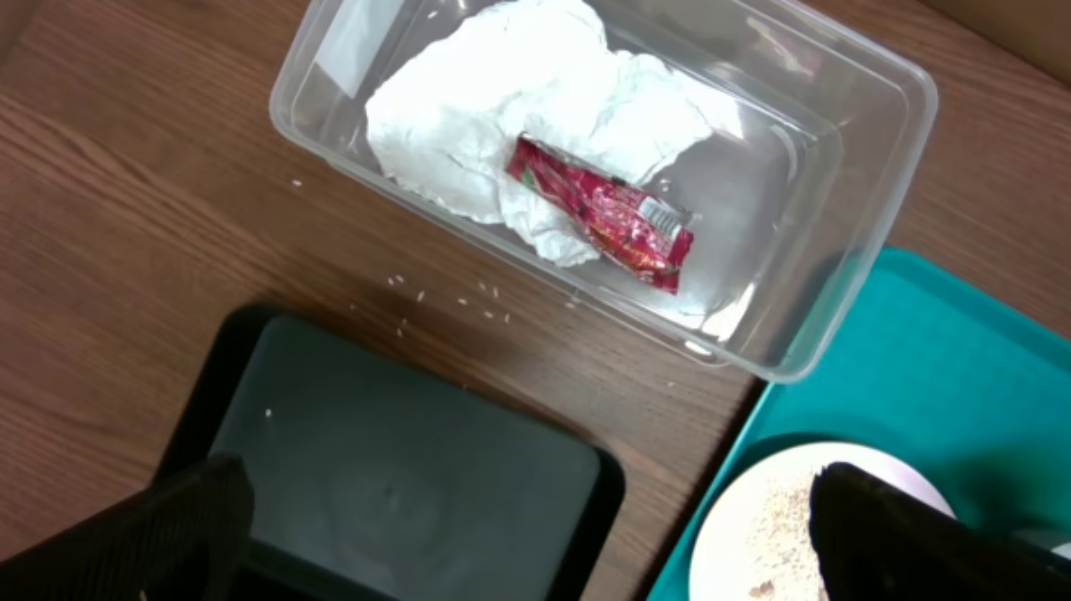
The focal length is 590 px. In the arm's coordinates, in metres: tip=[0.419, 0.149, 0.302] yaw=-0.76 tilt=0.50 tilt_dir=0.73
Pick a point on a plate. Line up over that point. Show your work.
Plate: at (719, 547)
Where the gripper would land: (514, 347)
Gap right in the image ≈ 0.139 m
Gap up in the image ≈ -0.133 m
Image right, in the arm's axes = (cos(yaw), sin(yaw)) = (cos(-0.76), sin(-0.76)) = (0.725, -0.689)
Image up, in the arm's axes = (-sin(yaw), cos(yaw)) = (0.689, 0.725)
Move = gap right × image right + gap up × image up = 0.139 × (0.725, -0.689) + (-0.133) × (0.689, 0.725) = (0.009, -0.192) m
Goal = tip + move = (0.419, 0.149) + (0.009, -0.192) = (0.428, -0.043) m
Distance to move = √(0.009² + (-0.192)²) = 0.192 m
Lined up before moving (within 0.02 m)? 0.192 ≥ 0.02, so no
